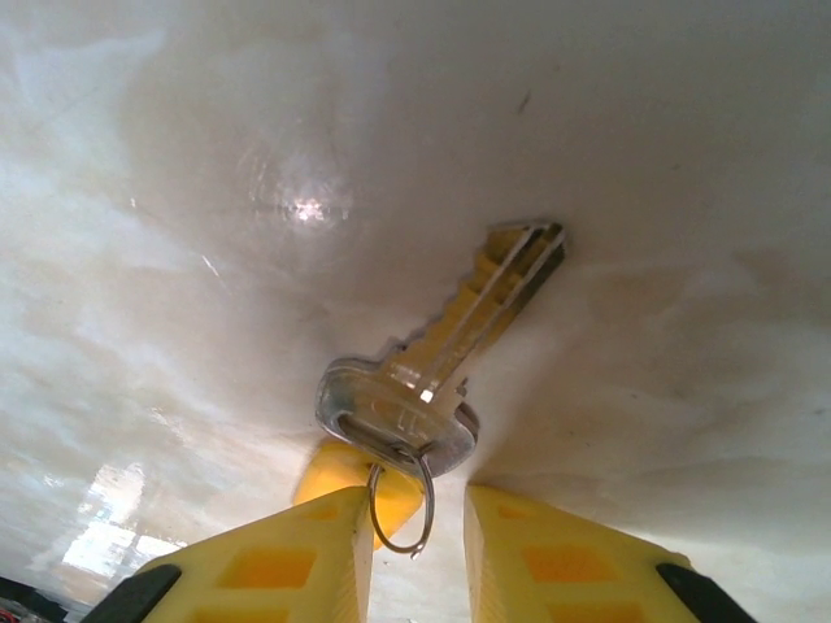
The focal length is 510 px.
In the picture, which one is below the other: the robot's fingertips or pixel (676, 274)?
The robot's fingertips.
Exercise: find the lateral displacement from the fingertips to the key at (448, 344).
Right 0.4 cm.
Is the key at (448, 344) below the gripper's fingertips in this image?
No.
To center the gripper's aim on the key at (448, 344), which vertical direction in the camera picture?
Up.
